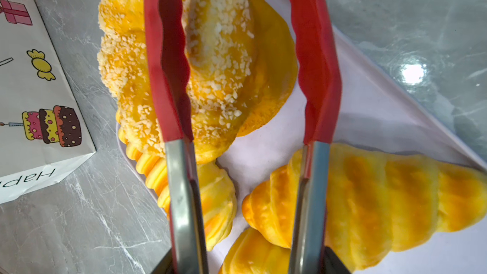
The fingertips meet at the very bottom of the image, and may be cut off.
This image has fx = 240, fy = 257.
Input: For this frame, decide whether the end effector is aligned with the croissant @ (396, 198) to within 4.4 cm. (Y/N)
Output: N
